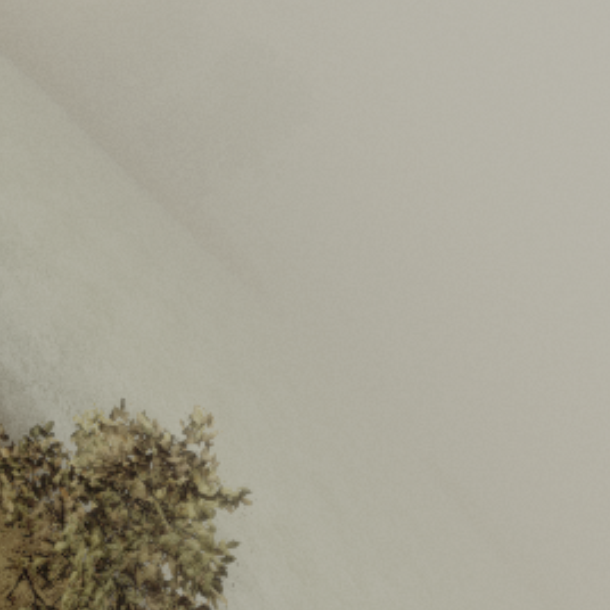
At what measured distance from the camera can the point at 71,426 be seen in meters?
11.8

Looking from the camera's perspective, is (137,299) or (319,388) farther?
(319,388)

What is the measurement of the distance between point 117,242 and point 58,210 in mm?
4634

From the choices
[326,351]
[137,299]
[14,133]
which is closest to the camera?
[137,299]

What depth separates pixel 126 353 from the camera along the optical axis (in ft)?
58.3

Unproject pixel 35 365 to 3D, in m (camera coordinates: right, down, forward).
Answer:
(-4.65, 1.04, 12.24)

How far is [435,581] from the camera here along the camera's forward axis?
32186 millimetres

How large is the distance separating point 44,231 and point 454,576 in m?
25.2

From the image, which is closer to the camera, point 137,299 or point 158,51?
point 137,299

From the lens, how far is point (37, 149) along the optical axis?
26850 mm

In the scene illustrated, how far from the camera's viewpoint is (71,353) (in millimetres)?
14302

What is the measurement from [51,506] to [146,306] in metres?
17.1

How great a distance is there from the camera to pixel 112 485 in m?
6.85

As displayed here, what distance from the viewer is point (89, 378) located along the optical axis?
46.6 ft

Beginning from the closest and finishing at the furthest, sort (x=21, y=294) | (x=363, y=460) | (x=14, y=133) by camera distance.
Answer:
(x=21, y=294) → (x=14, y=133) → (x=363, y=460)

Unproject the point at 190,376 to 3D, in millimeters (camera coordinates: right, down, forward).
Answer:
(-3488, 1989, 21812)

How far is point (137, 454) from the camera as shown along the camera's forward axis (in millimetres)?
6226

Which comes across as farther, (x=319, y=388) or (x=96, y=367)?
(x=319, y=388)

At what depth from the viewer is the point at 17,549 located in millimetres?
7568
